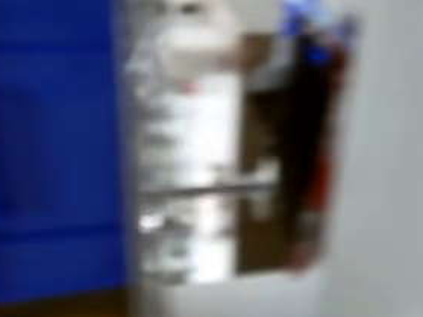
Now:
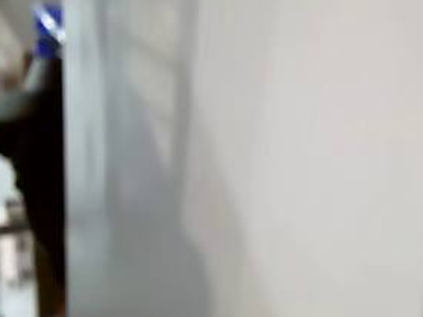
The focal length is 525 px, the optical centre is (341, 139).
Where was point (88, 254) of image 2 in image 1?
[350, 211]
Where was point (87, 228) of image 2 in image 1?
[351, 188]
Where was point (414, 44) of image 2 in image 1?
out of view
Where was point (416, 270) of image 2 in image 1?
out of view
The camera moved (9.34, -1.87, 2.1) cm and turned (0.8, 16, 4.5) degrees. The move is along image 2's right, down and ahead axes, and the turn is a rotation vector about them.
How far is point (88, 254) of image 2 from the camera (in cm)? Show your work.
Same point in image 1: (350, 211)
Lens distortion: small
With the camera's turn undone = (350, 211) rotated by (-0.8, -16, -4.5) degrees = (206, 226)
Shift in x = 206 - 88 = 118 px
Pixels from centre = 206 - 341 = -135 px
Depth = (focal length * move right - pixels from centre * move ahead) / shift = (525 * 9.34 - (-135) * 2.1) / 118 = (4903.5 - (-283.5)) / 118 = 5187 / 118 = 44.0 cm
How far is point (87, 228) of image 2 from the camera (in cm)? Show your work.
Same point in image 1: (351, 188)
Lens distortion: small
With the camera's turn undone = (351, 188) rotated by (-0.8, -16, -4.5) degrees = (206, 202)
Shift in x = 206 - 87 = 119 px
Pixels from centre = 206 - 341 = -135 px
Depth = (focal length * move right - pixels from centre * move ahead) / shift = (525 * 9.34 - (-135) * 2.1) / 119 = (4903.5 - (-283.5)) / 119 = 5187 / 119 = 43.6 cm
